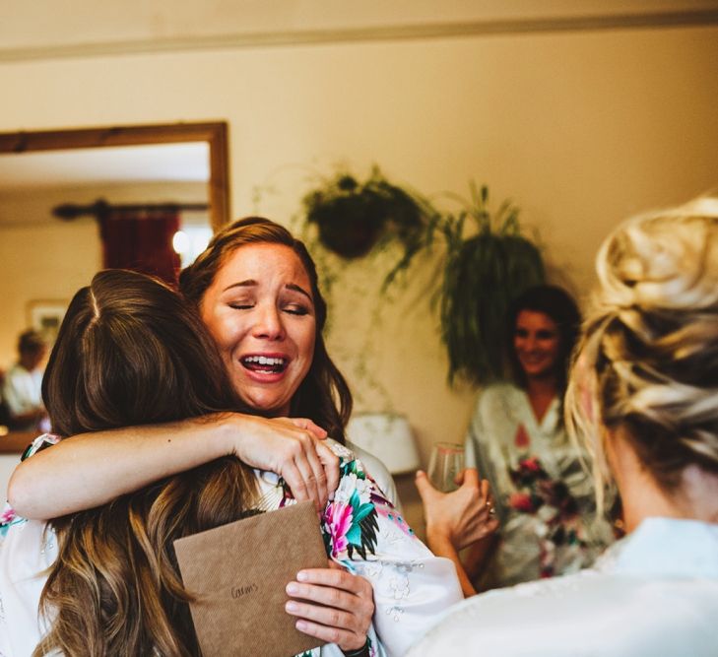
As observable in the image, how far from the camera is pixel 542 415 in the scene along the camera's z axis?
2.41m

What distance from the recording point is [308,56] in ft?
9.46

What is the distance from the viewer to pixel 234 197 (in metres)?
2.90

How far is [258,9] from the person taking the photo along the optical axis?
9.12 feet

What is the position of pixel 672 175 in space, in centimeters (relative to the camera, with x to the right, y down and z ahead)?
(144, -70, 287)

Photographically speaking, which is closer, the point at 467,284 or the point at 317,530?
the point at 317,530

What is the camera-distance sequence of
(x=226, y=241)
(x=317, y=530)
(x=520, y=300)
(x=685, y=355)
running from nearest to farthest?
1. (x=685, y=355)
2. (x=317, y=530)
3. (x=226, y=241)
4. (x=520, y=300)

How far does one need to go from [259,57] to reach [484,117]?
1075 mm

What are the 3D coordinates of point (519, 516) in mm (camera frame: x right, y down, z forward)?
(574, 673, 2234)

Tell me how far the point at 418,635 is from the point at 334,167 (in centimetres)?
229

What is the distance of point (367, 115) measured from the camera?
287 cm

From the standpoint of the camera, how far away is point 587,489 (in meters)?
2.22

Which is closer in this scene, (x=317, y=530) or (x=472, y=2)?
(x=317, y=530)

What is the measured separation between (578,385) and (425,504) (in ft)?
2.04

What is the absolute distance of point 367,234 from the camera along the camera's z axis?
2.78 meters

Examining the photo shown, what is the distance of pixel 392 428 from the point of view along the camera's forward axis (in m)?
2.59

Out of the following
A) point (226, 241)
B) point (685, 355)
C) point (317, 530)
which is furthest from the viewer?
point (226, 241)

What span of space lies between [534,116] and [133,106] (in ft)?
6.13

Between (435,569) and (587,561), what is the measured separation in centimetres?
147

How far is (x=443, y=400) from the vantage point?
9.45 feet

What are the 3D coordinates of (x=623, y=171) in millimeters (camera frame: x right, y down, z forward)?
(1218, -720, 2871)

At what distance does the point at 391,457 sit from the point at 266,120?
1.63 meters

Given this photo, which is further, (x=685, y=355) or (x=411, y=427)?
(x=411, y=427)
